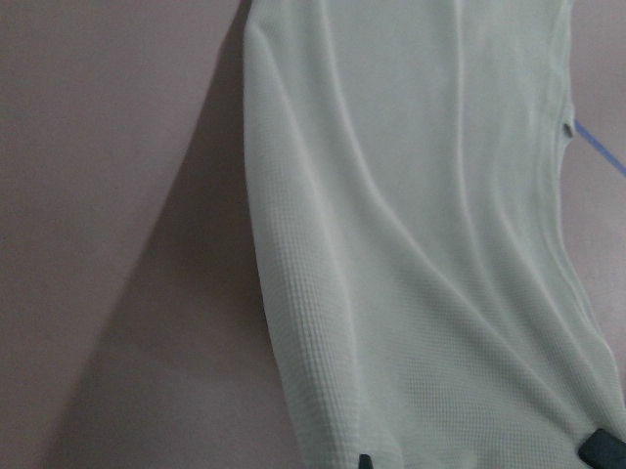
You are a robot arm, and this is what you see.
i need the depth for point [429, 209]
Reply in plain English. I'd estimate 332 mm.
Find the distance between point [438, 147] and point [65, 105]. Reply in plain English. ~247 mm
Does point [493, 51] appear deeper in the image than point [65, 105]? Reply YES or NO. YES
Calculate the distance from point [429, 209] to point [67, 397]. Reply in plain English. Approximately 251 mm.
